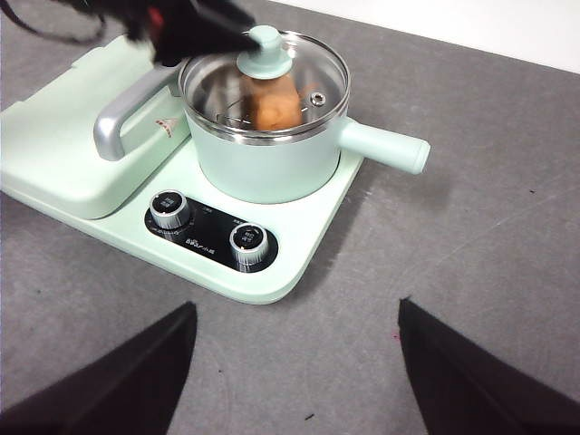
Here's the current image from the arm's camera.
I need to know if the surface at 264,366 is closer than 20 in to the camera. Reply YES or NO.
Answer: YES
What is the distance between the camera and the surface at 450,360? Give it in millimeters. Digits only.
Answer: 87
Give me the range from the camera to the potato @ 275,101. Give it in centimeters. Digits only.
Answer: 37.1
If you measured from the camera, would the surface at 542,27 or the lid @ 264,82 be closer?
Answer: lid @ 264,82
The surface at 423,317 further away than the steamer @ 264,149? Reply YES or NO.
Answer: NO
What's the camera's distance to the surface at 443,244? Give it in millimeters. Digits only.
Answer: 444
